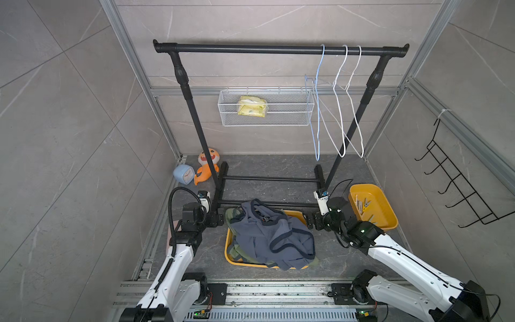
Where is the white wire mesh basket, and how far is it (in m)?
(243, 108), 0.882 m
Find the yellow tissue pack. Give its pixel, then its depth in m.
(248, 105), 0.879 m
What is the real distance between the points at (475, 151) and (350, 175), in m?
0.558
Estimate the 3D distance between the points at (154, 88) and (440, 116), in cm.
119.9
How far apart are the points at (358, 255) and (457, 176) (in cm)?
46.7
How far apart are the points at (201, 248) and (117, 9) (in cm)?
97.6
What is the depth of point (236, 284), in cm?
78.6
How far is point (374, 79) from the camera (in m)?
0.553
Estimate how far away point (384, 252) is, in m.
0.502
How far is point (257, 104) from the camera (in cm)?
88.0
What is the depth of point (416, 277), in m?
0.449
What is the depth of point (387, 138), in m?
1.083
